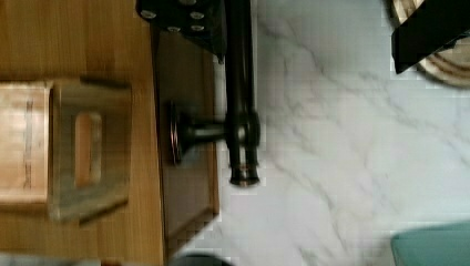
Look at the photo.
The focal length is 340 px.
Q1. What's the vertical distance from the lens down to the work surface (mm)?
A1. 331 millimeters

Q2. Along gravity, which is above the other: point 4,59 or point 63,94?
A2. point 63,94

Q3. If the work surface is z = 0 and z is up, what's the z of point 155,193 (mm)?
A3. 124 millimeters

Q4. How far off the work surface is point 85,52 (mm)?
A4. 128 millimeters

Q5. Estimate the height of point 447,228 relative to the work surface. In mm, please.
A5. 0 millimeters

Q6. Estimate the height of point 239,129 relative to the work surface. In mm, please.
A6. 86 millimeters

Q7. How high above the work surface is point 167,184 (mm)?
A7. 110 millimeters

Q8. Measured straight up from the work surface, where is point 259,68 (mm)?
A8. 0 millimeters

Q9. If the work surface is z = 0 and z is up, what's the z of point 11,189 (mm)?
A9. 170 millimeters

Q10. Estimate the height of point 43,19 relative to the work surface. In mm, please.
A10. 128 millimeters

